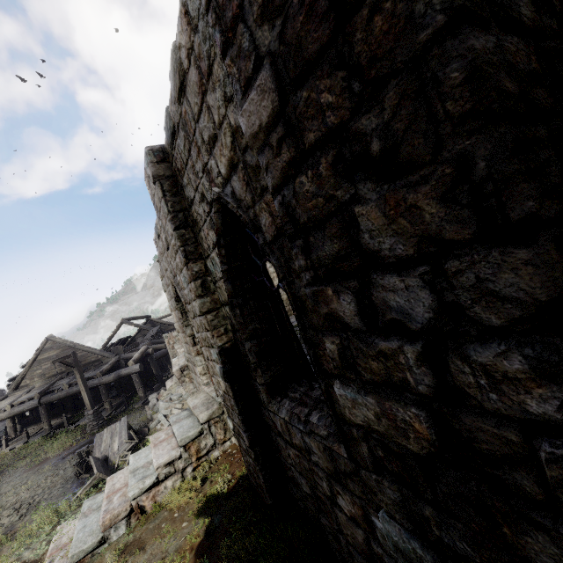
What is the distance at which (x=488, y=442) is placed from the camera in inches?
44.6

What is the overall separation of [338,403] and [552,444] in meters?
1.96

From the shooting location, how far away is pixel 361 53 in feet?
3.59

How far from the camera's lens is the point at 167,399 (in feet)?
46.9

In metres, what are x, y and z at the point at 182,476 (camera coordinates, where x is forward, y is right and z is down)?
(7.92, -2.79, 5.48)

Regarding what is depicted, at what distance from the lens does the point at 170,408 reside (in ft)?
45.1

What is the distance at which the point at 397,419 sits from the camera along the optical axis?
151 cm

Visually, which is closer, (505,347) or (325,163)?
(505,347)

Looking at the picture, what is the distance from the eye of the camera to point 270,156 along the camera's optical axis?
1.81 meters

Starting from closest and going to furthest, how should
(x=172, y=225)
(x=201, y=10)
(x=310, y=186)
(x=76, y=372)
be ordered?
(x=310, y=186), (x=201, y=10), (x=172, y=225), (x=76, y=372)

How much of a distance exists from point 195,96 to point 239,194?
4.62 feet

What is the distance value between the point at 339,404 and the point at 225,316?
3109 mm

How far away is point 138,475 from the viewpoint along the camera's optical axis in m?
7.92

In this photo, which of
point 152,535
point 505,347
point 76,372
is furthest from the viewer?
point 76,372

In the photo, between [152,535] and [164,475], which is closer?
[152,535]

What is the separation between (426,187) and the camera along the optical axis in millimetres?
1038

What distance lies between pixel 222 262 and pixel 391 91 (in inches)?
145

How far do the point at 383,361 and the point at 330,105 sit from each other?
1.30 meters

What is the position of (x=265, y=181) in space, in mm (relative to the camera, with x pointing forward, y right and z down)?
(2660, -154, -944)

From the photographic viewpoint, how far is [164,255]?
9500mm

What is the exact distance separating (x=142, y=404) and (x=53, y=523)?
9.59 m

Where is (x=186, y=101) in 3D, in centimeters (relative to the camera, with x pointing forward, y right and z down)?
(376, -127, -240)

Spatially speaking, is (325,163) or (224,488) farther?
(224,488)
